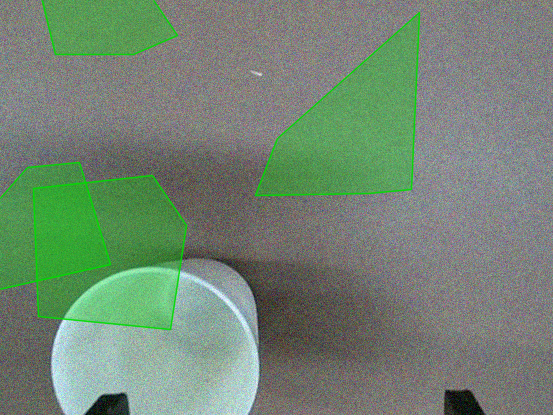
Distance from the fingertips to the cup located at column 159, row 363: 11.1 cm.
